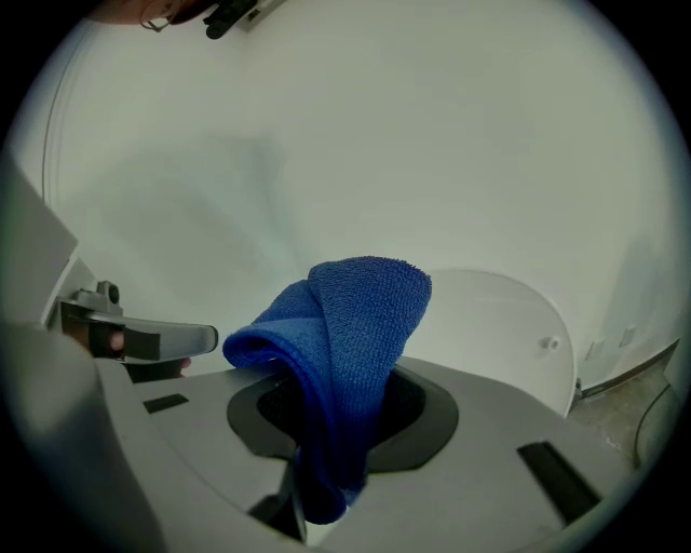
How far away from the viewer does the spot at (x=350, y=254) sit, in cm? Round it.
53 cm.

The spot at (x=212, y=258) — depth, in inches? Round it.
17 in.

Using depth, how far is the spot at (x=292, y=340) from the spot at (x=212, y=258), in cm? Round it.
56 cm.

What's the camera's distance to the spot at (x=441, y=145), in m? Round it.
0.32 m.

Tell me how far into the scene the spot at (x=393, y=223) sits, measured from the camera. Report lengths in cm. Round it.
44 cm.

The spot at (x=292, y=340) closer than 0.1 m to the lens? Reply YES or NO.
YES.

